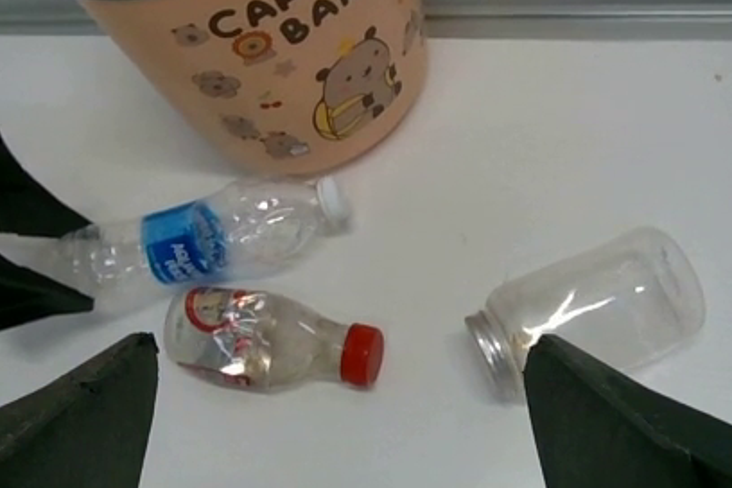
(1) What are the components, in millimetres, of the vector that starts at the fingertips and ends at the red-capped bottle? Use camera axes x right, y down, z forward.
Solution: [-73, 40, 335]
